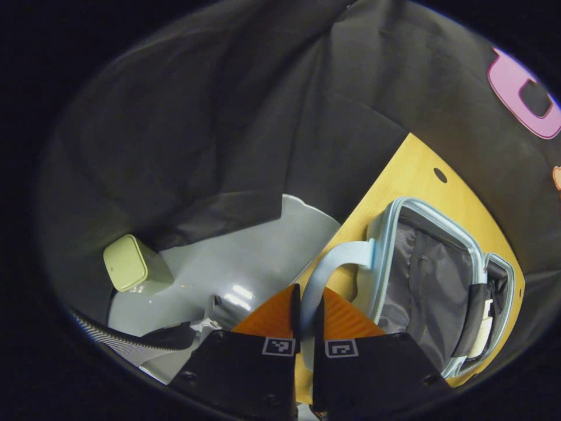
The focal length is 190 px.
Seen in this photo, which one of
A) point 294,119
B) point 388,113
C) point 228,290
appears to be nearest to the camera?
point 388,113

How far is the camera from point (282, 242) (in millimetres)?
981

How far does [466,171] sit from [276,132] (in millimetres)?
694

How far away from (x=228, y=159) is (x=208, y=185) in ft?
0.425

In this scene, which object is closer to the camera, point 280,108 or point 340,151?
point 280,108

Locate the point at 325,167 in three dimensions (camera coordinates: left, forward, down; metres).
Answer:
(-0.197, 0.806, -0.222)

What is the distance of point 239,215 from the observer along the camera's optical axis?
35.26 inches

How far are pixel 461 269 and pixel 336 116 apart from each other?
64.2 cm

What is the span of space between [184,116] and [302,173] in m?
0.644

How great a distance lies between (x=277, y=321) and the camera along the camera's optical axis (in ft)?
0.297

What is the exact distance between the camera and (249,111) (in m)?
0.519

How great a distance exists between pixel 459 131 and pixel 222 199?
0.921m

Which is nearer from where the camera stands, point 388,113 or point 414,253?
point 414,253

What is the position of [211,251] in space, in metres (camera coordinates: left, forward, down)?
(0.361, 0.896, 0.230)

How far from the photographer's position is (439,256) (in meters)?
0.206

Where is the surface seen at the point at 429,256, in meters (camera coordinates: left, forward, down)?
(-0.222, 0.210, 0.080)

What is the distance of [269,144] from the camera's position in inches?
26.35

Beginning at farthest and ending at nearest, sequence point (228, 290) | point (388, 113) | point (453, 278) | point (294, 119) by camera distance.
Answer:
point (228, 290)
point (294, 119)
point (388, 113)
point (453, 278)

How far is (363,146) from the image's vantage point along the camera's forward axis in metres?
0.615

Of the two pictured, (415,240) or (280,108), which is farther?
(280,108)

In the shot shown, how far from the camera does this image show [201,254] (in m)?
0.876

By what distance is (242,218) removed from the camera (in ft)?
3.026

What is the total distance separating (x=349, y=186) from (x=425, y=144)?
0.426m
